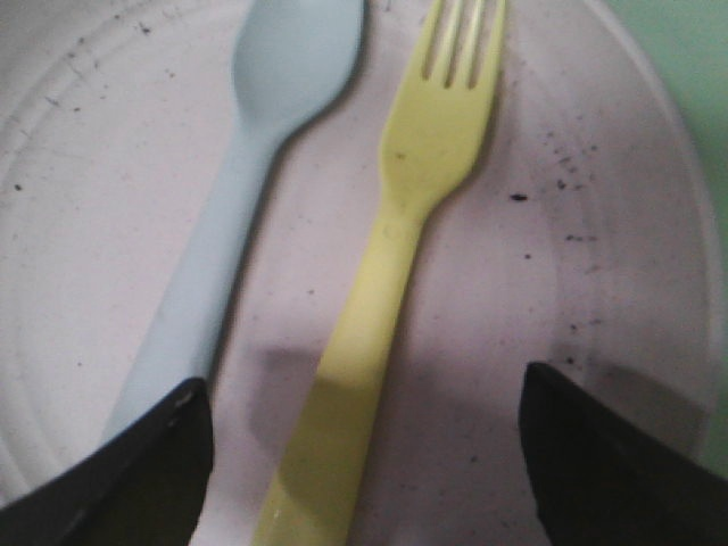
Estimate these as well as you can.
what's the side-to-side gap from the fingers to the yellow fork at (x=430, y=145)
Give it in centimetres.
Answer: right: 1.4
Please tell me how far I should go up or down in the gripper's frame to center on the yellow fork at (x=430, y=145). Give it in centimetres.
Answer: up: 4.8
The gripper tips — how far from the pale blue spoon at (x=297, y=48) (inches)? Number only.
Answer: 3.8
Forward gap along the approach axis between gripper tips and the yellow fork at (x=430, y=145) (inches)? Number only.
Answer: 1.8
